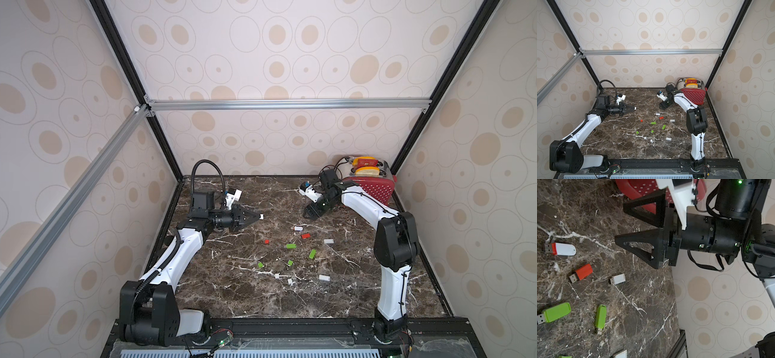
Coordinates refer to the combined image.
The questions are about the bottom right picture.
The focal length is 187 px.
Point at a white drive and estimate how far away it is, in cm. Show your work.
Location: (563, 249)
Opposite edges: (544, 247), (576, 251)
Span in pixels = sqrt((576 - 544)^2 + (251 - 247)^2) = 32 px
Physical span: about 5.0 cm
Depth = focal length * physical span / span in pixels = 187 * 5.0 / 32 = 29.2 cm
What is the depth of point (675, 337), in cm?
79.2
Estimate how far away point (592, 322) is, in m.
0.362
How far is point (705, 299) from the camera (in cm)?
83.9
